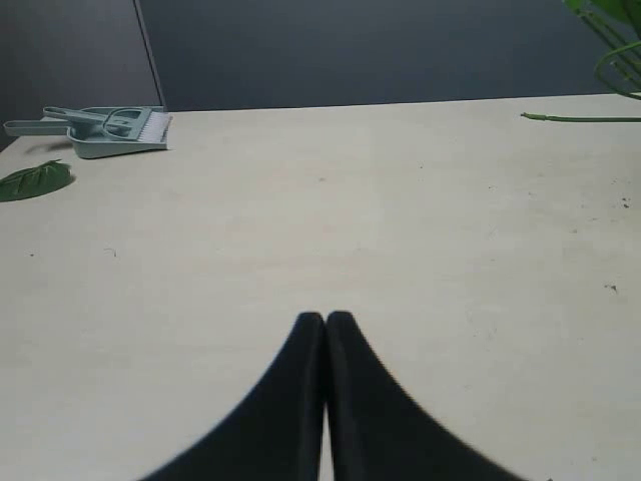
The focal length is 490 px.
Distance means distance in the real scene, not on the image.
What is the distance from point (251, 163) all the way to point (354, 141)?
0.412 feet

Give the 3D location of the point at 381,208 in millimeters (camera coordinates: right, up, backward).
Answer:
(59, 9, -467)

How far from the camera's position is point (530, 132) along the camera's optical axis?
0.581 metres

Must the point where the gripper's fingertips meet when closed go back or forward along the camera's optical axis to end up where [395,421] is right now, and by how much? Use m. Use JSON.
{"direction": "back", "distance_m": 0.048}

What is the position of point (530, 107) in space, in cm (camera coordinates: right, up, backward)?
(27.3, 14.2, -64.0)

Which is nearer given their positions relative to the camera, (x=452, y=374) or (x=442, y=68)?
(x=452, y=374)

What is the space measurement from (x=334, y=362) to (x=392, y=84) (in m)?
0.910

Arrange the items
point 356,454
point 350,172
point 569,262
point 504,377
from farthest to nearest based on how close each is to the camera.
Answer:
point 350,172, point 569,262, point 504,377, point 356,454

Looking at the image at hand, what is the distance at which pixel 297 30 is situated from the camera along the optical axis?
90.7 centimetres

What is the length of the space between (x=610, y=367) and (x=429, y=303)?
0.385ft

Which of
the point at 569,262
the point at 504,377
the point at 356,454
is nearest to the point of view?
the point at 356,454

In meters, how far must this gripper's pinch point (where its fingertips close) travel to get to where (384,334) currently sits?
0.229

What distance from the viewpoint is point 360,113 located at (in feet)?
2.143

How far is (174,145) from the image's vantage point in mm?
603

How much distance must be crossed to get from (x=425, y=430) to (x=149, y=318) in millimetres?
330

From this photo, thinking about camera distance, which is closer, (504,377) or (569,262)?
(504,377)

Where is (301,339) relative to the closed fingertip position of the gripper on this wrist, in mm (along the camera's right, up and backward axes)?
(-5, 7, 20)

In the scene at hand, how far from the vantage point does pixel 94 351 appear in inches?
13.43

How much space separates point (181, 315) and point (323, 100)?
0.693 meters

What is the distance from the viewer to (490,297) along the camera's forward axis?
0.364 m

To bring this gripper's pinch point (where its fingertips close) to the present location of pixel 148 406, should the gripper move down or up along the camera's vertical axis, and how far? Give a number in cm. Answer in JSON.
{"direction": "down", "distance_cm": 8.3}

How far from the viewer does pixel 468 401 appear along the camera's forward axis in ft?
0.969

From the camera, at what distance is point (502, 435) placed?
0.908 ft

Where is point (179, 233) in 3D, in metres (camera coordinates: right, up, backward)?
(-0.127, -0.015, -0.451)

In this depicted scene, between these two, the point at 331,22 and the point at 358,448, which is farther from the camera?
the point at 331,22

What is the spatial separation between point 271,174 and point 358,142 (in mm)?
118

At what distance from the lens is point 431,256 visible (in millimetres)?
406
